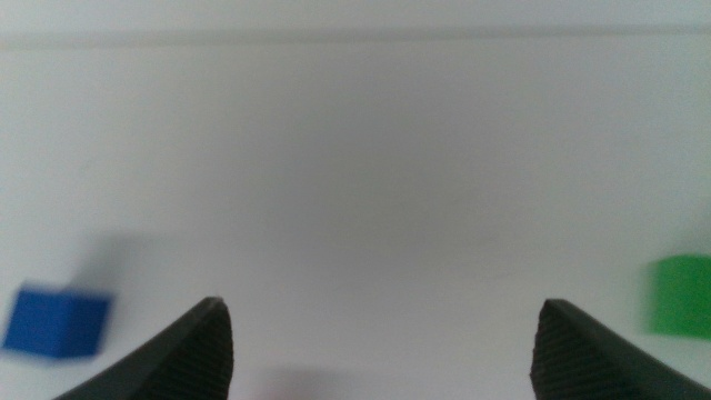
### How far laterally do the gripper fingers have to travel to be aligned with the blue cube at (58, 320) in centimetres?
Just about 23.5 centimeters left.

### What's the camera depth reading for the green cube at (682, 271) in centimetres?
Around 34.2 centimeters.

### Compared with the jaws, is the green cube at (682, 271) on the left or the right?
Looks like right.

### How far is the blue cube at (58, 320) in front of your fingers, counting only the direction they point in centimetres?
Approximately 22.9 centimeters.

